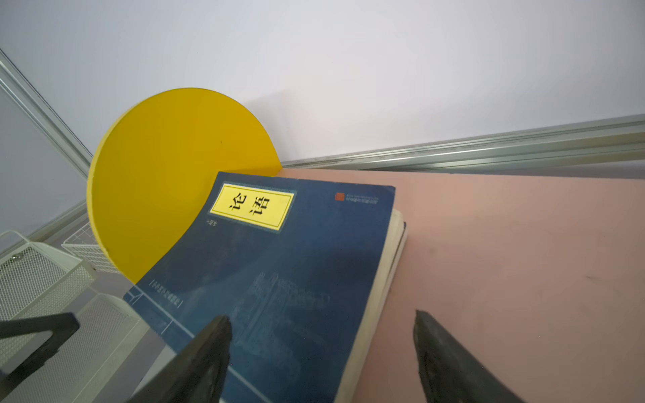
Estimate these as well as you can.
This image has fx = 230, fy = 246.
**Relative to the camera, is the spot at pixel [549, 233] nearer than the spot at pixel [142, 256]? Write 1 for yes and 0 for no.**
1

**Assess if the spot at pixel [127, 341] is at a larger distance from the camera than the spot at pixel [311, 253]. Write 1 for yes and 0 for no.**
1

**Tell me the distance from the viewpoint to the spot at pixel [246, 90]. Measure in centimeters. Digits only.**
31.6

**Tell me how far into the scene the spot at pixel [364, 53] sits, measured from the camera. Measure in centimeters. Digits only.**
25.0

